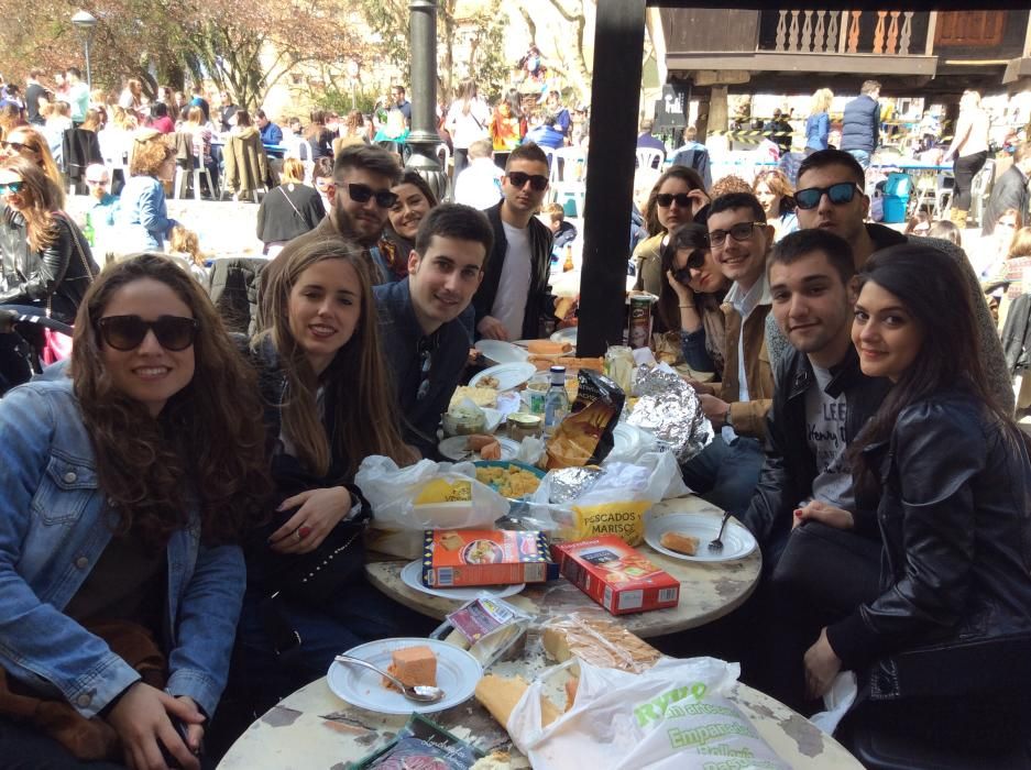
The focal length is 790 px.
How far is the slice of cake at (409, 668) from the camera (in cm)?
157.5
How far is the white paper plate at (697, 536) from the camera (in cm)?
237.7
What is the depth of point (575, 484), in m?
2.408
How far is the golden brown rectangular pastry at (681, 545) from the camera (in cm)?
224.2
